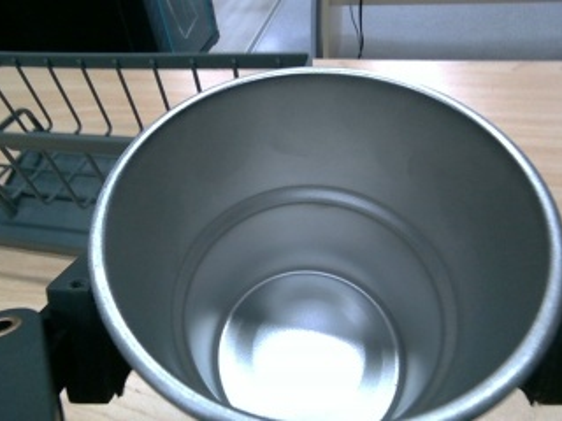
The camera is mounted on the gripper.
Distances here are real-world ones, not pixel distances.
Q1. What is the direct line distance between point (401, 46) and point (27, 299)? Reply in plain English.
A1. The 3D distance between point (401, 46) and point (27, 299) comes to 207.9 centimetres.

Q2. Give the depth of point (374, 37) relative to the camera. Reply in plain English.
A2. Point (374, 37) lies at roughly 204.3 centimetres from the camera.

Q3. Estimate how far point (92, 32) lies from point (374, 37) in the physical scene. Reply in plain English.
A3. The segment joining point (374, 37) and point (92, 32) has a length of 141.3 centimetres.

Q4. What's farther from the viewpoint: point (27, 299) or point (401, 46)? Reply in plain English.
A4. Between point (27, 299) and point (401, 46), the more distant from the lens is point (401, 46).

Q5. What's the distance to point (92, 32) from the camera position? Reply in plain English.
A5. From the viewpoint of this photo, point (92, 32) is 127.8 centimetres away.

